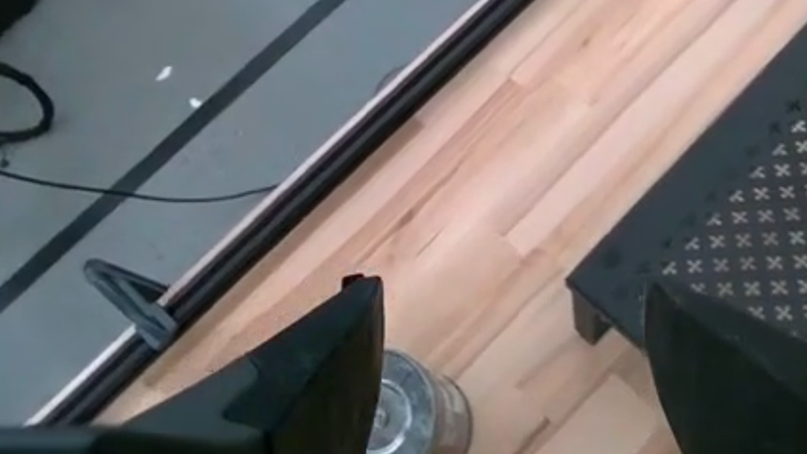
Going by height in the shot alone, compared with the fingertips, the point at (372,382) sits lower.
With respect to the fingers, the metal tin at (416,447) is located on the left.
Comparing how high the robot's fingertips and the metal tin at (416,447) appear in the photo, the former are higher.
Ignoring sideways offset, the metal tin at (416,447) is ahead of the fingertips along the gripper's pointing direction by 16 centimetres.
